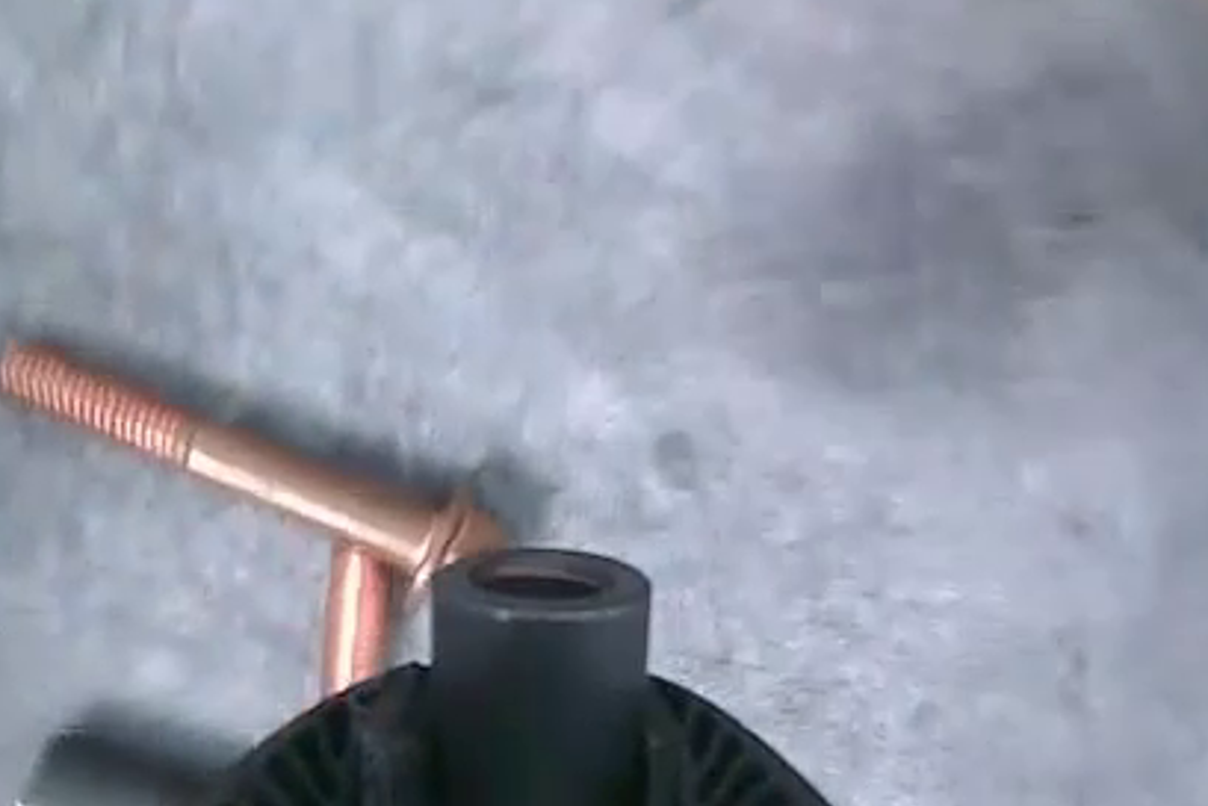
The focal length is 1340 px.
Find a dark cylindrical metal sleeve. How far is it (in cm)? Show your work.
Location: (541, 633)
Edge pixels: (435, 775), (639, 775)
Apparent size = 639 - 435 = 204 px
Real size: about 1.8 cm
Distance = focal length * real size / apparent size = 1340 * 1.8 / 204 = 11.8 cm
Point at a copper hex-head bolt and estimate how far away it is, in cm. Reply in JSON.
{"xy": [412, 535], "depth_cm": 19.5}
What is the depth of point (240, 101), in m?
0.178
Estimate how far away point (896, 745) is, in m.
0.216
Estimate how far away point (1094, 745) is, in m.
0.216
